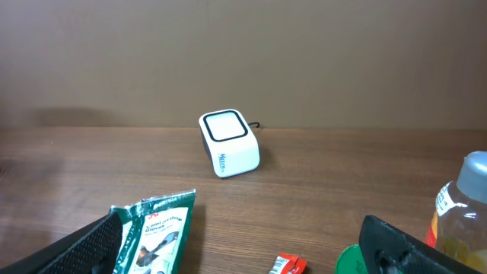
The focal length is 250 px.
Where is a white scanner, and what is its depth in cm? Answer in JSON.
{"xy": [227, 144], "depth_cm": 44.3}
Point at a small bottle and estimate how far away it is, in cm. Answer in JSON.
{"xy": [460, 205], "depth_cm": 18.2}
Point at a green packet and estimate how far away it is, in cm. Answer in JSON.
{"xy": [152, 227], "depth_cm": 32.1}
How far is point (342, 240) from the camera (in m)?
0.309
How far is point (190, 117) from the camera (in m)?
0.677
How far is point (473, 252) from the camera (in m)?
0.178
